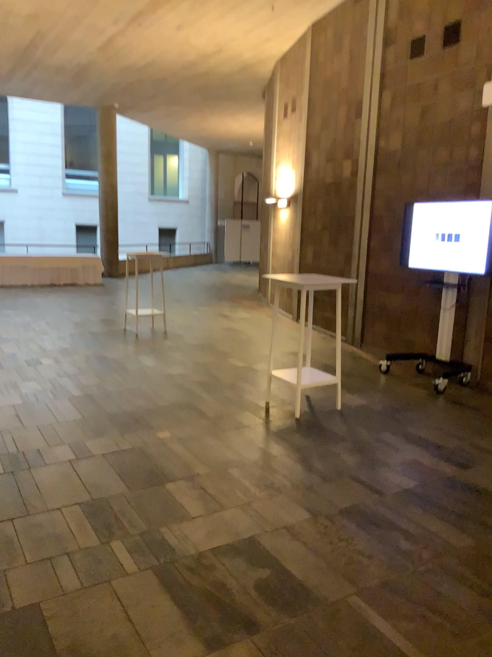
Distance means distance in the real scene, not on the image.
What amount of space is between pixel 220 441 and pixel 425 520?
1574mm

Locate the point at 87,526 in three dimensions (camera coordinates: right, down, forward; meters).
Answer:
(-0.82, 1.07, 2.82)

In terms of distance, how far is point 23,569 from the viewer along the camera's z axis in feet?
8.10

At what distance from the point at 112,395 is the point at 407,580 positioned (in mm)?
3142

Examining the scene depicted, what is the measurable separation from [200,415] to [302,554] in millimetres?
1993

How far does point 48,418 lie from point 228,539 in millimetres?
2153

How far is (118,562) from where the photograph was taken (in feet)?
8.32

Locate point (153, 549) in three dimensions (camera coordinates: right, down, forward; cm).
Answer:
(-45, 111, 264)

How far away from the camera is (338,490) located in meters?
3.30

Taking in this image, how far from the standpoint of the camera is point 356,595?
237cm

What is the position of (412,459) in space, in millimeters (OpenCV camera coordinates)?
(1164, 958, 3754)

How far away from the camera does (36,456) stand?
360 cm

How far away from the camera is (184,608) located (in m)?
2.25

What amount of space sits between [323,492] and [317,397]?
5.27 ft

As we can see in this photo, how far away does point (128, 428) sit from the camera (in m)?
4.16

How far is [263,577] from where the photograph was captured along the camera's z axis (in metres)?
2.46

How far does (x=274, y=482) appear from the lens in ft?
11.1
